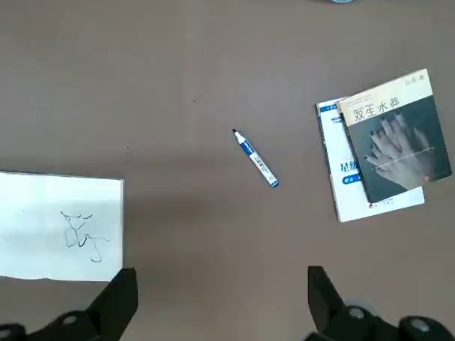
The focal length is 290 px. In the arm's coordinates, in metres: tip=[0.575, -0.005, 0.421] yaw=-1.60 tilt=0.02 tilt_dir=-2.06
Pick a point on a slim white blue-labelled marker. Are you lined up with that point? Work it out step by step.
Slim white blue-labelled marker: at (245, 145)
Where the gripper would land: (232, 168)
Gap right in the picture ≈ 0.025 m
Gap up in the picture ≈ 0.046 m
Picture right, in the arm's axes = (cos(yaw), sin(yaw)) = (cos(-1.60), sin(-1.60)) = (-0.029, -1.000)
Picture up, in the arm's axes = (-sin(yaw), cos(yaw)) = (1.000, -0.029)
Move = gap right × picture right + gap up × picture up = 0.025 × (-0.029, -1.000) + 0.046 × (1.000, -0.029) = (0.045, -0.026) m
Target = tip + move = (0.575, -0.005) + (0.045, -0.026) = (0.620, -0.031) m
Distance to move = √(0.045² + (-0.026)²) = 0.052 m
Lined up (within 0.02 m)? 0.052 ≥ 0.02, so no
